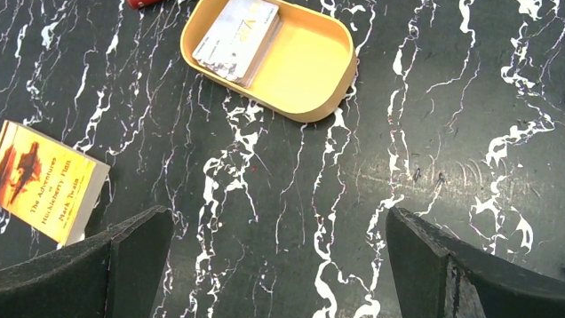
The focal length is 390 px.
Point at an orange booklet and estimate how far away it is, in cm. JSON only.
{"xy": [43, 180], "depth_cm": 47.7}
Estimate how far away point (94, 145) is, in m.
0.49
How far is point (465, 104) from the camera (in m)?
0.36
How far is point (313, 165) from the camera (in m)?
0.40
